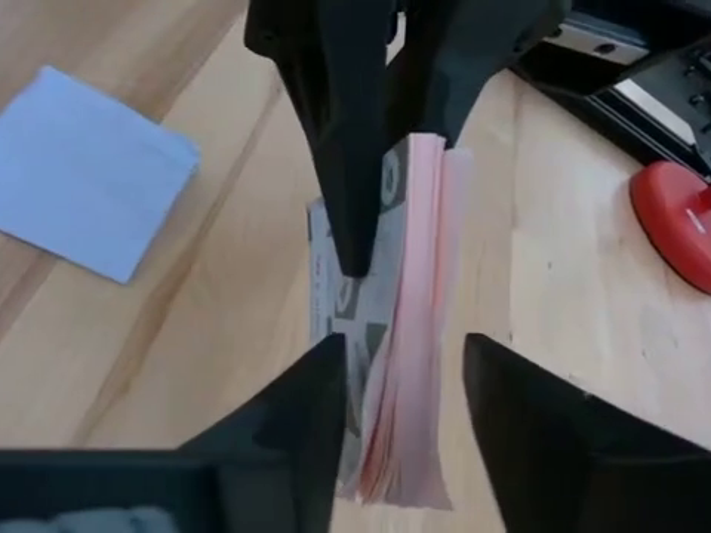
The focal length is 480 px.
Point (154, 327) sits 20 centimetres from the camera.
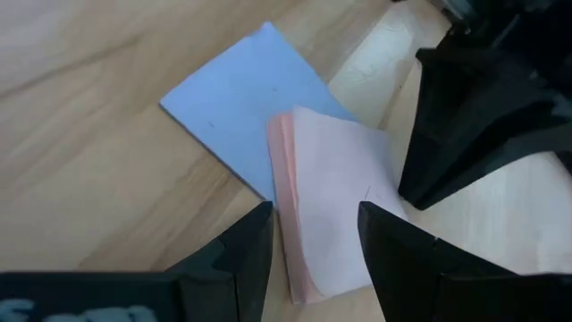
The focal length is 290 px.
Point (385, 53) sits 20 centimetres from the camera.
